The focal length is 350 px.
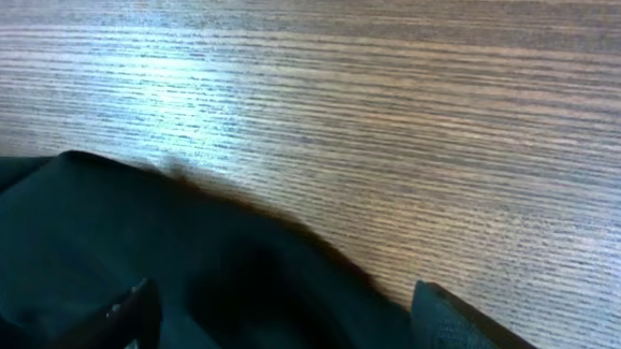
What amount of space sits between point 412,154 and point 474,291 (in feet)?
0.16

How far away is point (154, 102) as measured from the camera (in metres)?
0.14

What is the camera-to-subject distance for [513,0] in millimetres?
110

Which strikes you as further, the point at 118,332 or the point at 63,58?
the point at 63,58

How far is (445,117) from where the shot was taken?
11.7 centimetres

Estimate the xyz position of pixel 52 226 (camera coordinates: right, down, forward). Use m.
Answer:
(-0.105, 0.021, 0.136)

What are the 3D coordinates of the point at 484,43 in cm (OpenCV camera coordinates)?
(5.5, -4.2, 11.3)

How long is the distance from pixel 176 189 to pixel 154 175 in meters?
0.01

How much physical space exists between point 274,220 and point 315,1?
82mm

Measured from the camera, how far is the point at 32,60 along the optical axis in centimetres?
15.7

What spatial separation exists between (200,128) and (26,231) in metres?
0.08

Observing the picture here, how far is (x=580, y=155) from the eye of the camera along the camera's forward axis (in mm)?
108

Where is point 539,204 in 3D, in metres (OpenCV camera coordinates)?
(0.071, 0.009, 0.112)

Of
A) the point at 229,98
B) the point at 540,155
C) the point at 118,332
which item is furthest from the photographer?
the point at 229,98

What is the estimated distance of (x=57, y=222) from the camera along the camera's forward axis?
13.5cm

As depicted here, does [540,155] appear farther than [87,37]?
No

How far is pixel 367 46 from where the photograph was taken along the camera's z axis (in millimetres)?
121

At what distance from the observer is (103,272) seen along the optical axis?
132 millimetres

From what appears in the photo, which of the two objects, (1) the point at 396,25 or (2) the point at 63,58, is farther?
(2) the point at 63,58

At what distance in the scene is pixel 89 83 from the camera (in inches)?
5.91

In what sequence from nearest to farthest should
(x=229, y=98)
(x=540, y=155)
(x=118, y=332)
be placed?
(x=118, y=332) → (x=540, y=155) → (x=229, y=98)

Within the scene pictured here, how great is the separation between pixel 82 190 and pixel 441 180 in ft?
0.45
